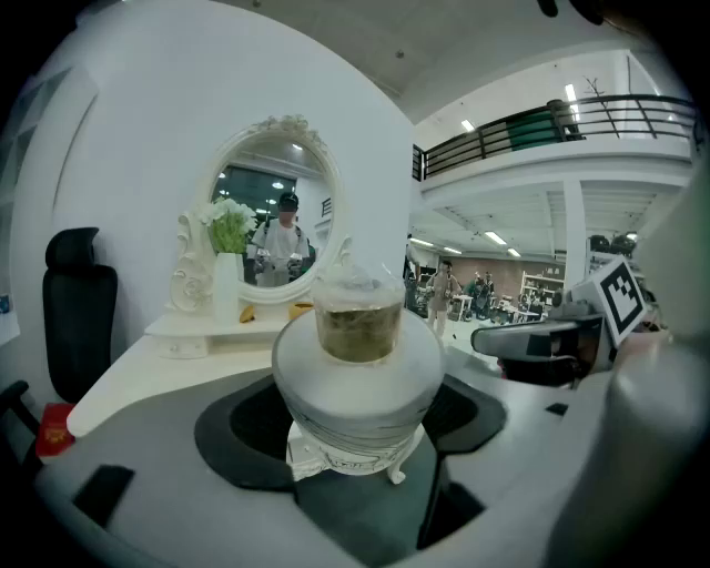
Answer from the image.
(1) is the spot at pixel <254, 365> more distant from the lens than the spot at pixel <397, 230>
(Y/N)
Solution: N.
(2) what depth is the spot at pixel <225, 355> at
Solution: 40.2 cm.
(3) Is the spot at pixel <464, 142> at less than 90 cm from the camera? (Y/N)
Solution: N.
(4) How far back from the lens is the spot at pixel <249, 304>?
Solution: 50.0 cm.
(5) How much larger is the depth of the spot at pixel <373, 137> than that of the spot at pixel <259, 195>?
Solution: 15.6 cm.
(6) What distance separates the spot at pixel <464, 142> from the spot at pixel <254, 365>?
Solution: 385.2 cm.
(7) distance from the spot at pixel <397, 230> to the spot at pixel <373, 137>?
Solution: 49.3 cm.
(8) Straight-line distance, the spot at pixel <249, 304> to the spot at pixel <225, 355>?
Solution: 17.8 cm.
